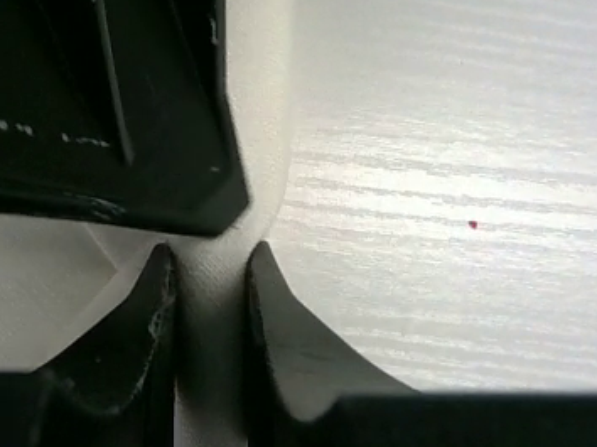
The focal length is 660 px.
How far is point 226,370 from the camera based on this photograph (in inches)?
5.33

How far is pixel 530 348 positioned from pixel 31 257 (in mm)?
121

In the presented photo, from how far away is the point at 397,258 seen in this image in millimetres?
164

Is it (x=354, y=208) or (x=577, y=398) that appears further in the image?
(x=354, y=208)

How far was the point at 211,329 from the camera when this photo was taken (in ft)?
0.44

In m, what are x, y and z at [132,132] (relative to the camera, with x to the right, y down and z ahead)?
(-0.025, -0.014, 0.096)

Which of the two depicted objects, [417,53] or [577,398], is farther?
[417,53]

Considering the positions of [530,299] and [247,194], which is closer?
[247,194]

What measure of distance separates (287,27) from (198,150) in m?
0.06

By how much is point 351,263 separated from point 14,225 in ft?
0.27

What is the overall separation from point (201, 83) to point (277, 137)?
0.172ft

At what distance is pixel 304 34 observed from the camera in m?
0.17

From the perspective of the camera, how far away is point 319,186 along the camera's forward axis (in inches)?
6.45

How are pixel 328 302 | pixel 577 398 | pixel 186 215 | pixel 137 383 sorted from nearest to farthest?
pixel 577 398
pixel 137 383
pixel 186 215
pixel 328 302

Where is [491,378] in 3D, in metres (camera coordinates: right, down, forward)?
(0.044, 0.036, 0.163)

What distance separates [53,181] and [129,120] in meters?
0.02

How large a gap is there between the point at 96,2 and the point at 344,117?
96mm

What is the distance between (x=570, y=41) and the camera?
17.4 centimetres

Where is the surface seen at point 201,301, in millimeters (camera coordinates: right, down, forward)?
(-20, 16, 136)

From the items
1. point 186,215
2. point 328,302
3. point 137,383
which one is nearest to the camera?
point 137,383

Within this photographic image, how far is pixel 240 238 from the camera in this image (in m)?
0.14

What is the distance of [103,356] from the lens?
87mm

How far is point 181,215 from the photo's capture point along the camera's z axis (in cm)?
11.2
